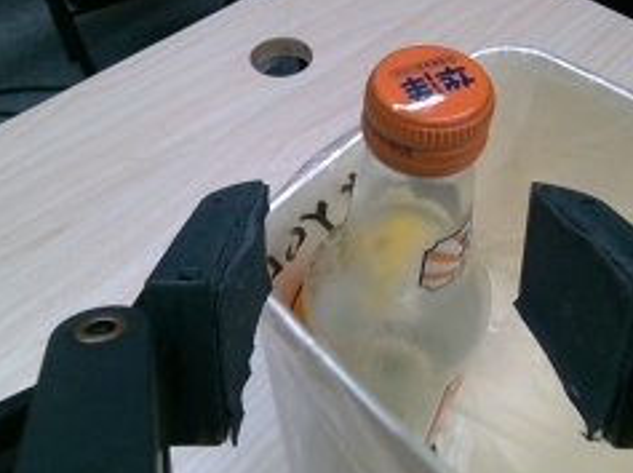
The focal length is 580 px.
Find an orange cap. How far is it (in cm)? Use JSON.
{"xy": [431, 100], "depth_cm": 11.8}
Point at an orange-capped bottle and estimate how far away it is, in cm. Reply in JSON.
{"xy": [396, 287], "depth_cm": 15.3}
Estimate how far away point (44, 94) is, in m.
1.36
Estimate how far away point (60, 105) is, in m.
0.42
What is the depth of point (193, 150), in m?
0.40
